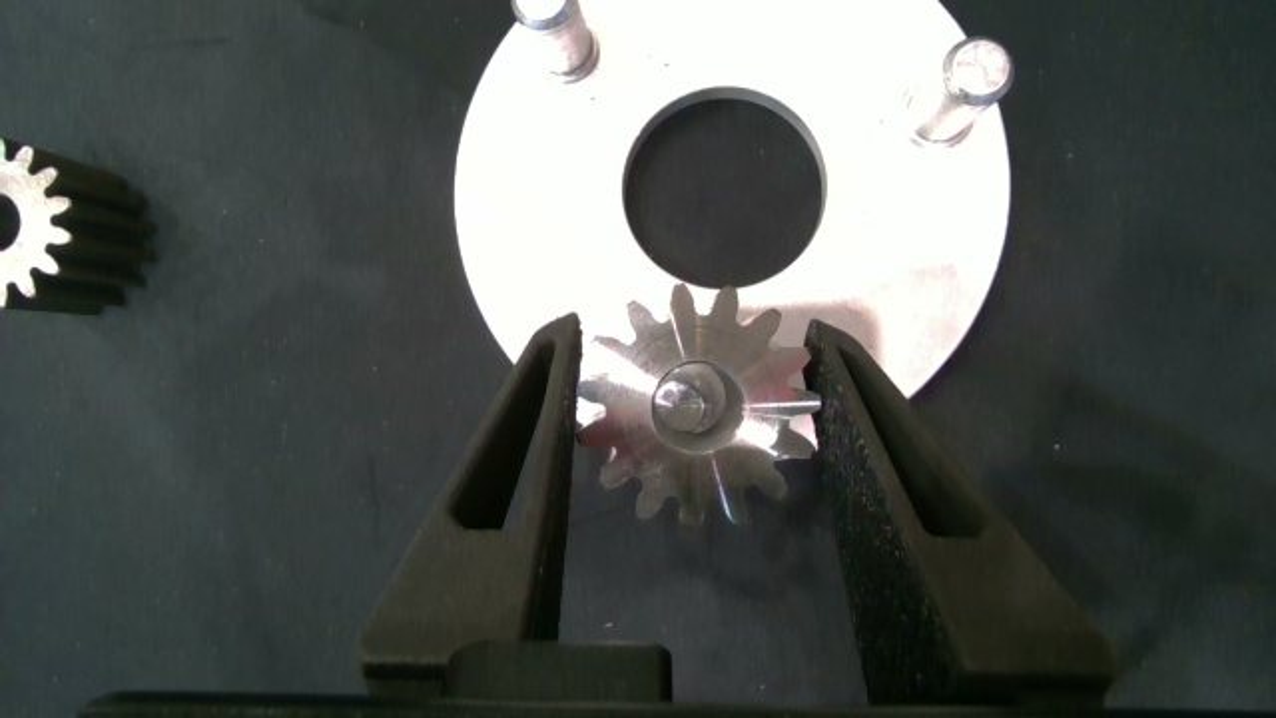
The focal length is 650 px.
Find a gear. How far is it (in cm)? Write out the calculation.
Position in the image: (692, 389)
Edge pixels: (698, 316), (698, 523)
Span in pixels = 523 - 316 = 207 px
True span ≈ 3.6 cm
Depth = focal length * true span / span in pixels = 650 * 3.6 / 207 = 11.3 cm
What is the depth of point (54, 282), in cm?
16.1
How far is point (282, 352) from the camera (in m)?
0.176
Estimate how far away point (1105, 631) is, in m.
0.161
